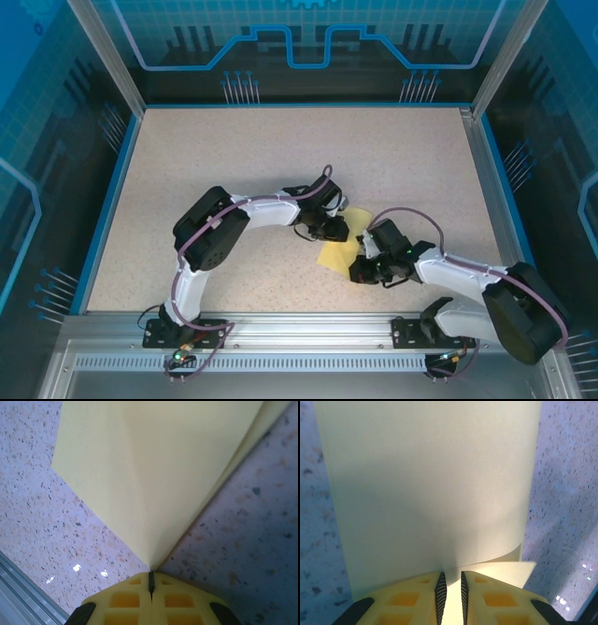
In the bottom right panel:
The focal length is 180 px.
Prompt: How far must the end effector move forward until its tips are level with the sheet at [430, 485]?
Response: 0.008 m

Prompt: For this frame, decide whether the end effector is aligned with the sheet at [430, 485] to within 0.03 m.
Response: Nope

